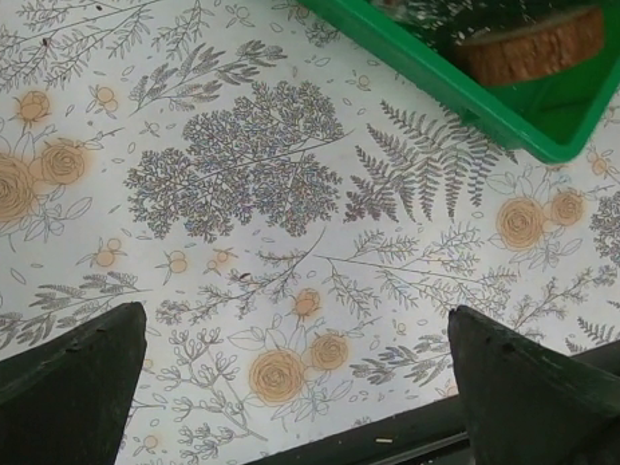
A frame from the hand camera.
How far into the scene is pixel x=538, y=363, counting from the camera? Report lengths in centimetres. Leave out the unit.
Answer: 9.7
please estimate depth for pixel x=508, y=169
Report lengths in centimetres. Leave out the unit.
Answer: 39.5
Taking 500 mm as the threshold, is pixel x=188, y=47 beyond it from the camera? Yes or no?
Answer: No
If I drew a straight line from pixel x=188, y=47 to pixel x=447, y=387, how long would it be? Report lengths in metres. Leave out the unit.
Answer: 0.306
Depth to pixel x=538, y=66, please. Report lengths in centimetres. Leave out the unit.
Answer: 33.3
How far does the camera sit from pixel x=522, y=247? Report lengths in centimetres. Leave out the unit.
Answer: 40.0
